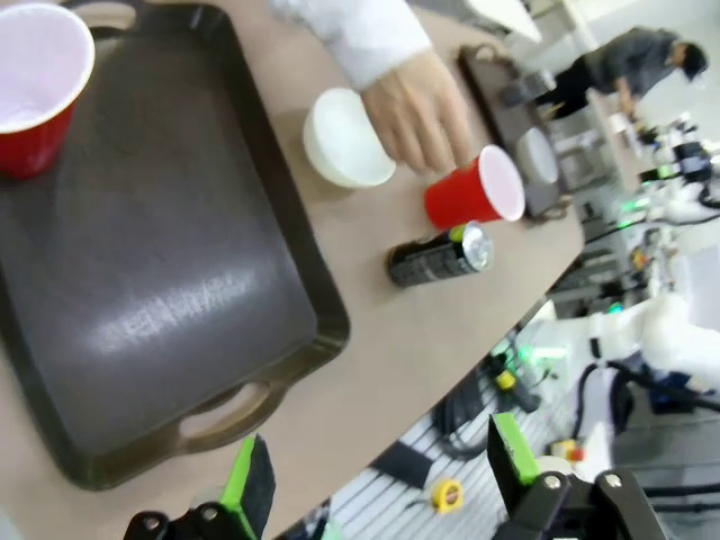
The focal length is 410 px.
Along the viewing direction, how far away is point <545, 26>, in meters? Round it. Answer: 2.78 m
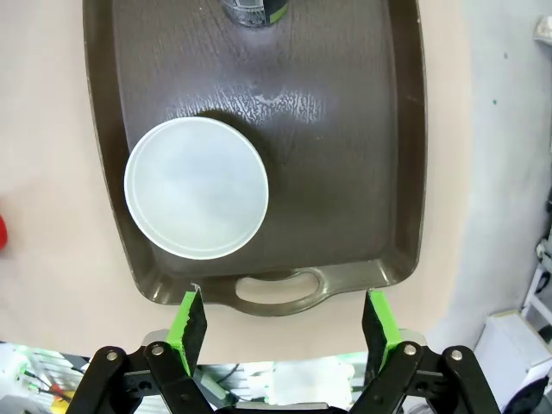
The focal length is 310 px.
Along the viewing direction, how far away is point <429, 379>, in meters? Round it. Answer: 0.09 m
